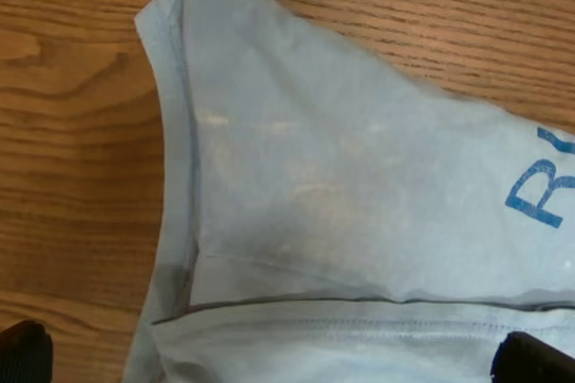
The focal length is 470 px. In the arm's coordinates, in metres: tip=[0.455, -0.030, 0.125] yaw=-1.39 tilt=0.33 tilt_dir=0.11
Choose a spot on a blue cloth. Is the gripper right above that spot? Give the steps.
Blue cloth: pixel (363, 188)
Spot straight below the gripper: (268, 220)
Error right in the picture ≈ 0.043 m
Error up in the picture ≈ 0.015 m
Picture right, in the arm's axes = (cos(yaw), sin(yaw)) = (cos(-1.39), sin(-1.39)) = (0.180, -0.984)
Picture up, in the arm's axes = (-sin(yaw), cos(yaw)) = (0.984, 0.180)
Move = error right × picture right + error up × picture up = 0.043 × (0.180, -0.984) + 0.015 × (0.984, 0.180) = (0.022, -0.040) m
Goal = tip + move = (0.455, -0.030) + (0.022, -0.040) = (0.477, -0.070) m
Length of the move = √(0.022² + (-0.040)²) = 0.046 m
Lined up (within 0.02 m)? 0.046 ≥ 0.02, so no
